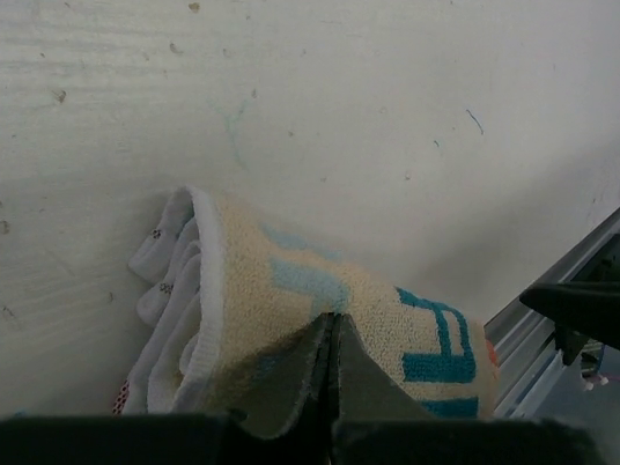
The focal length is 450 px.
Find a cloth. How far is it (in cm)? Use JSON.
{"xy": [251, 283], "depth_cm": 12.0}
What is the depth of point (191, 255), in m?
0.130
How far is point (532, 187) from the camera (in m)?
0.343
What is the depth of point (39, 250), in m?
0.116
